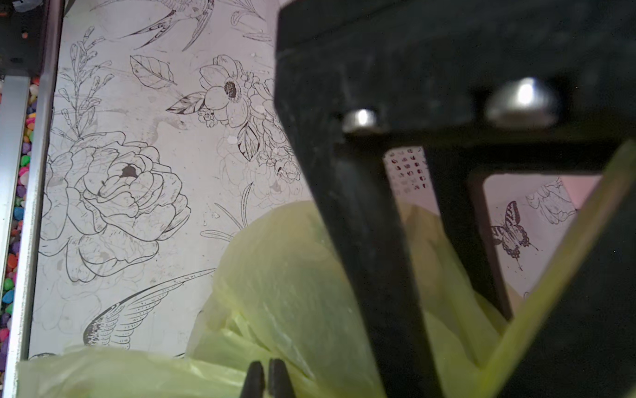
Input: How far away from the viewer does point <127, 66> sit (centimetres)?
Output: About 32.9 cm.
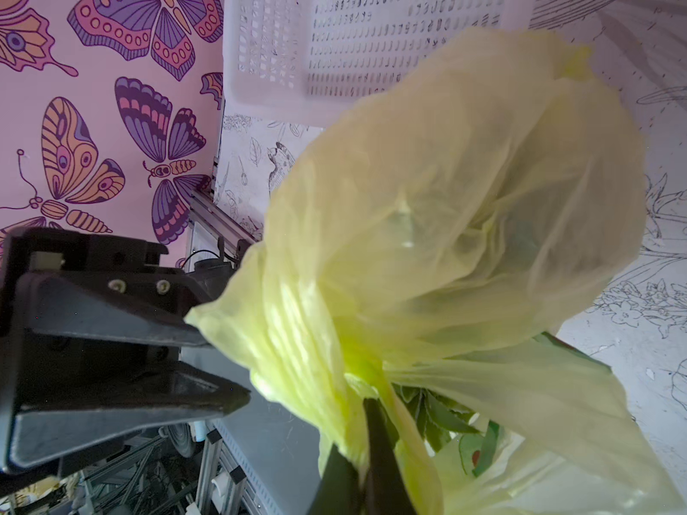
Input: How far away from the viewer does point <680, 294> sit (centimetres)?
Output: About 21.1 cm.
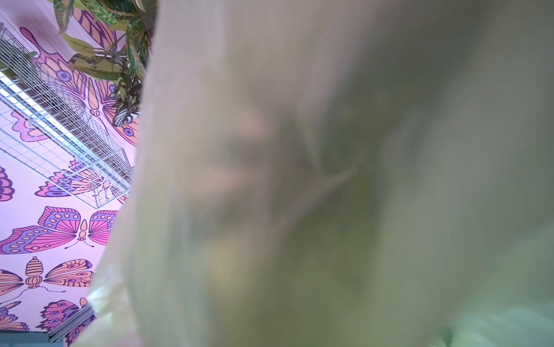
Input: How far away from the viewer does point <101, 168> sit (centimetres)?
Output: About 52.3 cm.
